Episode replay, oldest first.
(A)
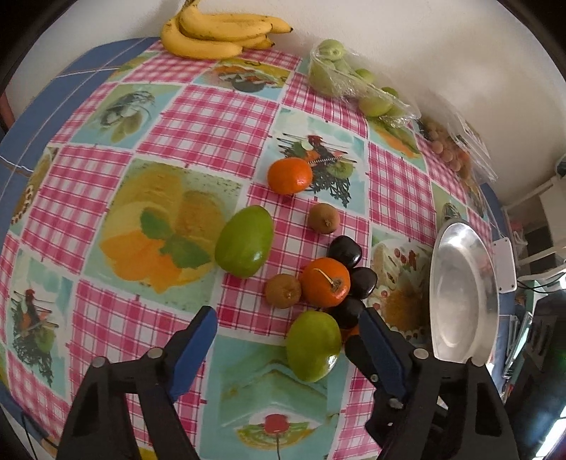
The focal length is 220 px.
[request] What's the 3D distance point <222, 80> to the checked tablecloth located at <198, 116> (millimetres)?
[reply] 83 mm
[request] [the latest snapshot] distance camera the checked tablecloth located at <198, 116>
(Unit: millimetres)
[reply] 188 mm
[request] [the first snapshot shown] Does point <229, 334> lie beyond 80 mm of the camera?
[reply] Yes
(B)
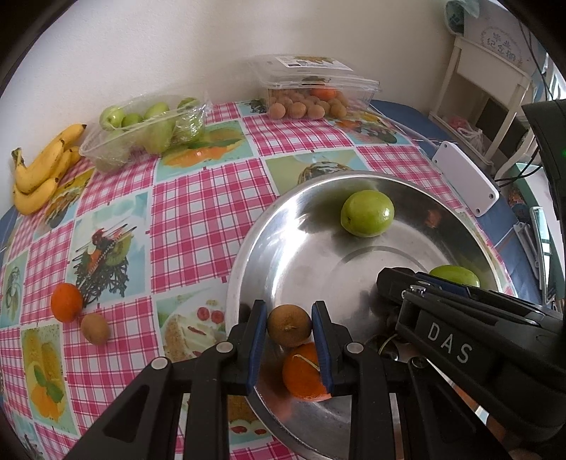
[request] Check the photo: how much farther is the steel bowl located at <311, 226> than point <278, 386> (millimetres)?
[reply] 67 mm
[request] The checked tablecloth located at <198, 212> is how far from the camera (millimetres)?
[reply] 183 mm
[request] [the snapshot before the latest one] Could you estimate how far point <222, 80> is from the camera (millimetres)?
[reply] 213 mm
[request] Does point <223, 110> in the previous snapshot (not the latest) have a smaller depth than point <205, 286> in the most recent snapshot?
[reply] No
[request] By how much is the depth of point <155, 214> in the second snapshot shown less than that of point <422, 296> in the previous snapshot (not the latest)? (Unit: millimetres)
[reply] 29 mm
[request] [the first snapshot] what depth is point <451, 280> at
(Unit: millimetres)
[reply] 236 mm
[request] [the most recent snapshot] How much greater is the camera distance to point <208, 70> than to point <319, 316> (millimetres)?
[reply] 151 mm
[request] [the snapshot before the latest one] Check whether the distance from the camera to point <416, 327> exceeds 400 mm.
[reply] No
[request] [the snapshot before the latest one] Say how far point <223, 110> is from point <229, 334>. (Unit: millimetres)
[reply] 225 mm
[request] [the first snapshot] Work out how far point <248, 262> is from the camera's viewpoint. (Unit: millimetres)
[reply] 137 mm
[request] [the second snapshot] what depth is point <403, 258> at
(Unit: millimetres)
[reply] 175 mm
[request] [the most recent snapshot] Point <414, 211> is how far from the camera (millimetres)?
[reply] 185 mm
